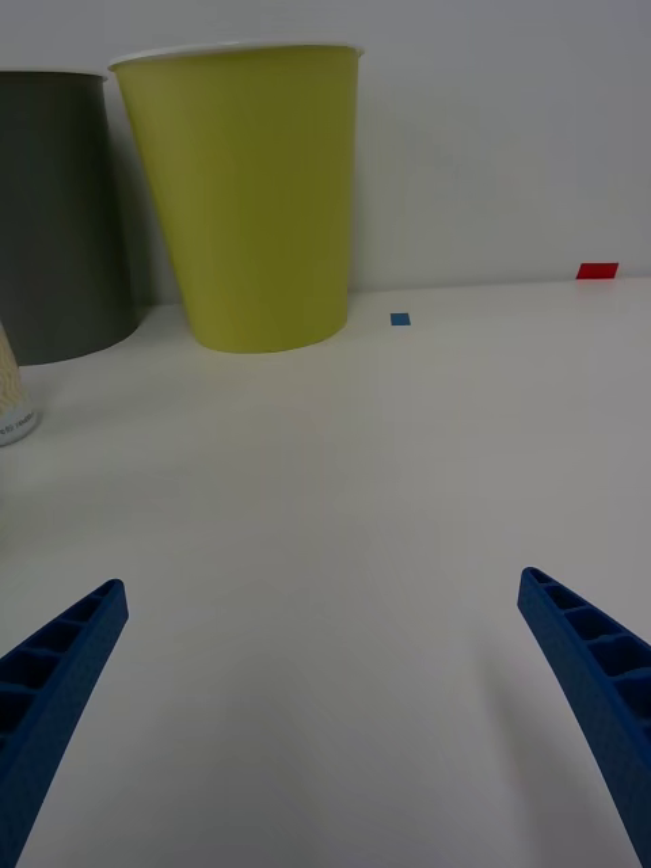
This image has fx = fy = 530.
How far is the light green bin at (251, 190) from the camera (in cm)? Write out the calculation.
True size ≈ 23.1 cm
Edges: (232, 351), (236, 45)
Apparent size = √((236 - 232)² + (351 - 45)²) = 306 px
Depth = focal length · true size / apparent size = 530 · 23.1 / 306 = 40.0 cm
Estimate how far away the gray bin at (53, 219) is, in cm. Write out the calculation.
True size ≈ 23.6 cm
Edges: (67, 73), (67, 358)
Apparent size = 358 - 73 = 285 px
Depth = focal length · true size / apparent size = 530 · 23.6 / 285 = 43.9 cm
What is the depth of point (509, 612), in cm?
22.4
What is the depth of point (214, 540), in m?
0.273
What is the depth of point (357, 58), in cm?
41.5
